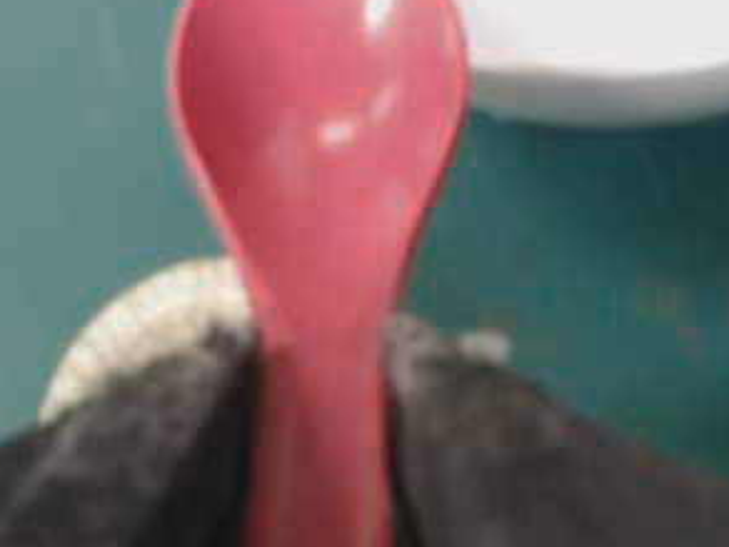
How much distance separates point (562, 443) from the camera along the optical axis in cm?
11.3

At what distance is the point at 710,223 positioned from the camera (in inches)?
12.39

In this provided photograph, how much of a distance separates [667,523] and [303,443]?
6.4 centimetres

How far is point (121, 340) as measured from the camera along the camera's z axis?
29.5cm

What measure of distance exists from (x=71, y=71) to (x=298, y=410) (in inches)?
8.67

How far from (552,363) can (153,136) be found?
10.3cm

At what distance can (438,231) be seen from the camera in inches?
12.79

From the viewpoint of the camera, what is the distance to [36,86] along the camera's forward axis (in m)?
0.362

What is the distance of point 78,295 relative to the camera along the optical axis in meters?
0.334

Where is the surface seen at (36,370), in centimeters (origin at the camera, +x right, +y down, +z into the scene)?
(-6.7, 2.0, 32.8)

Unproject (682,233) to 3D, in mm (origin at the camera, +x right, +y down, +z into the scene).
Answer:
(62, -8, 315)

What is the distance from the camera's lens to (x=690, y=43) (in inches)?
12.24

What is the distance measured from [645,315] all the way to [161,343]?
9.1 centimetres

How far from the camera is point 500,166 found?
0.330 m

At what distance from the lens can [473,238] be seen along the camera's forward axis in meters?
0.323

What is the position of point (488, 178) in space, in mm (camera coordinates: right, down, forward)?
(25, -19, 329)

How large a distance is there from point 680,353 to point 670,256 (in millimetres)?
21
